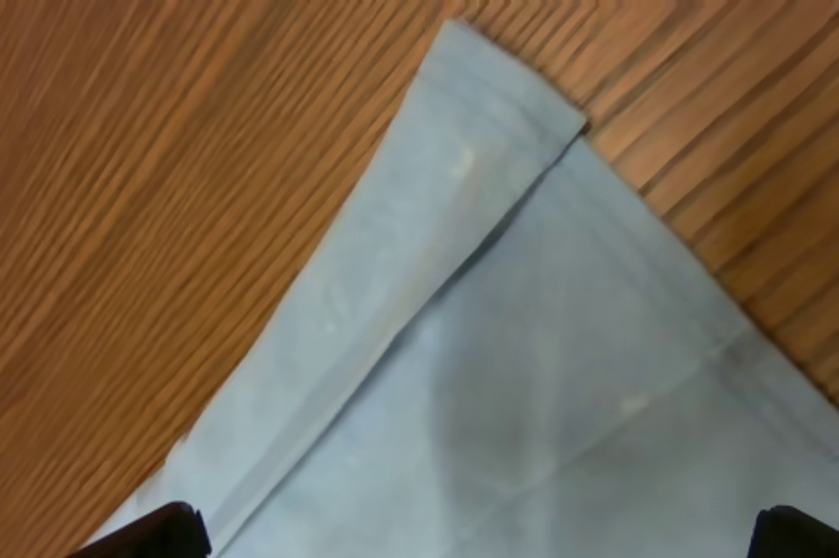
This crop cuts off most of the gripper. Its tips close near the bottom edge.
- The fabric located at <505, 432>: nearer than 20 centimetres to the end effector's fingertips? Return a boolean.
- True
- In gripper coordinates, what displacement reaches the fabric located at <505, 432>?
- Right 0.8 centimetres, down 3.1 centimetres, forward 7.3 centimetres
